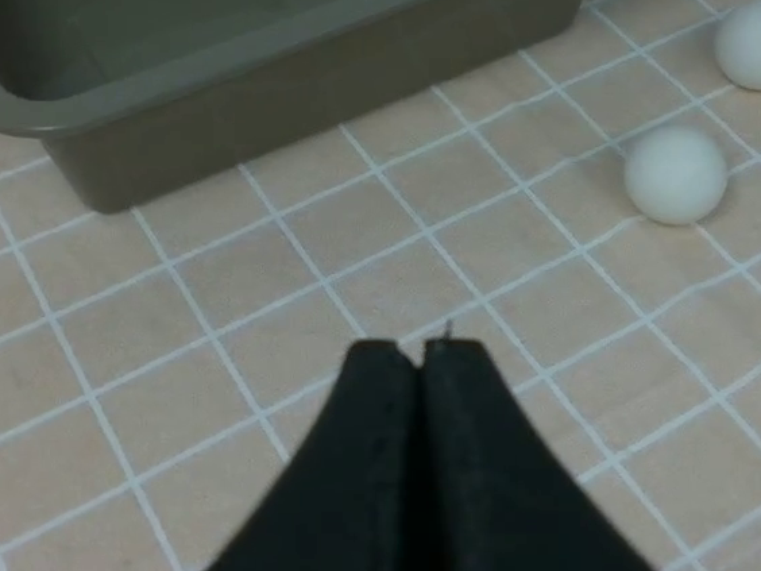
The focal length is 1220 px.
To grasp the white table tennis ball at (x=676, y=168), the gripper must open about 39 mm.
